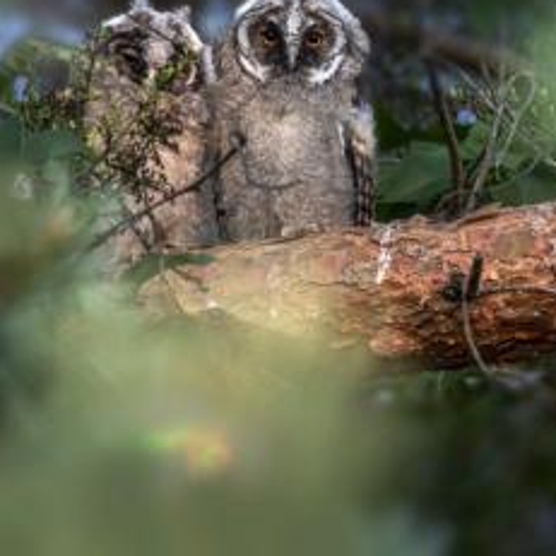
Question: I need the actual distance from the surface at x=302, y=309 to the thin dry twig @ x=448, y=135, not the on-screen one. I need it in metres.
Answer: 0.22

Question: The surface at x=237, y=203 is how far from the fallen log @ x=516, y=278 in metres?
Answer: 0.61

Question: Measure the straight-line distance from the surface at x=525, y=398 to the surface at x=393, y=263. I need it in metres.
Answer: 0.28

